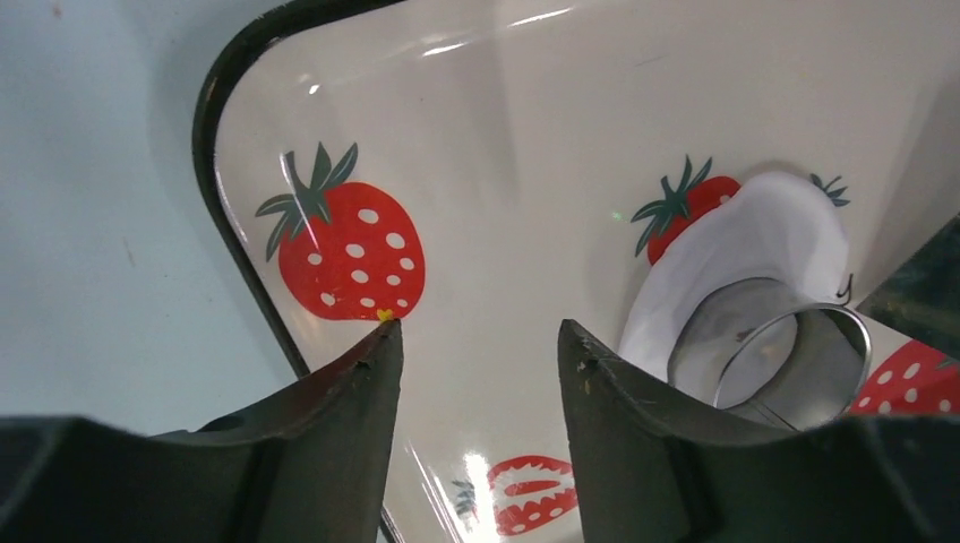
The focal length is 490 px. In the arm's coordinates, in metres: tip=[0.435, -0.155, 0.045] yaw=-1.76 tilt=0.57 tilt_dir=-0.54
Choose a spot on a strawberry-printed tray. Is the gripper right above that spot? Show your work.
Strawberry-printed tray: at (464, 153)
Spot straight below the gripper: (459, 295)
Gap right in the picture ≈ 0.002 m
Gap up in the picture ≈ 0.051 m
Picture right, in the arm's axes = (cos(yaw), sin(yaw)) = (cos(-1.76), sin(-1.76)) = (-0.188, -0.982)
Picture up, in the arm's axes = (-sin(yaw), cos(yaw)) = (0.982, -0.188)
Move = gap right * picture right + gap up * picture up = 0.002 * (-0.188, -0.982) + 0.051 * (0.982, -0.188) = (0.050, -0.012) m
New position = tip + move = (0.435, -0.155) + (0.050, -0.012) = (0.485, -0.167) m
Length of the move = sqrt(0.050^2 + (-0.012)^2) = 0.051 m
Lined up (within 0.02 m)? 0.051 >= 0.02, so no
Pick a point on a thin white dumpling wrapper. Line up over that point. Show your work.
Thin white dumpling wrapper: at (771, 234)
Spot straight below the gripper: (459, 295)
Gap right in the picture ≈ 0.130 m
Gap up in the picture ≈ 0.016 m
Picture right, in the arm's axes = (cos(yaw), sin(yaw)) = (cos(-1.76), sin(-1.76)) = (-0.188, -0.982)
Picture up, in the arm's axes = (-sin(yaw), cos(yaw)) = (0.982, -0.188)
Move = gap right * picture right + gap up * picture up = 0.130 * (-0.188, -0.982) + 0.016 * (0.982, -0.188) = (-0.009, -0.131) m
New position = tip + move = (0.435, -0.155) + (-0.009, -0.131) = (0.426, -0.286) m
Length of the move = sqrt((-0.009)^2 + (-0.131)^2) = 0.131 m
Already lined up (within 0.02 m)? 0.131 >= 0.02, so no
